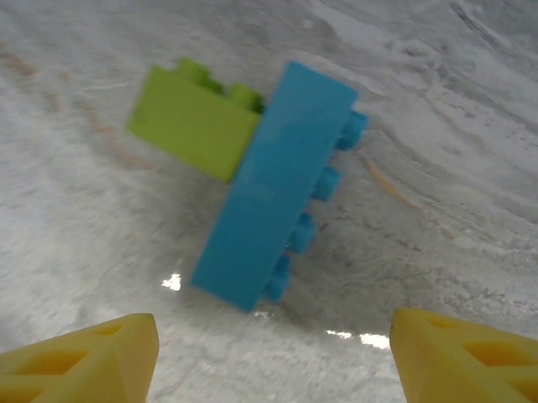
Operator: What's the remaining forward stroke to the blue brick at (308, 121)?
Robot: Around 1.1 centimetres.
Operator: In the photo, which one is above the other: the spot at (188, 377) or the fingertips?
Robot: The fingertips.
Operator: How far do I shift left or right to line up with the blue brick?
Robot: Right 0.8 centimetres.
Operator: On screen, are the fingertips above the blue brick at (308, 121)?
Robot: No.
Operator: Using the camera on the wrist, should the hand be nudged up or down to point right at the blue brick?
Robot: Up.
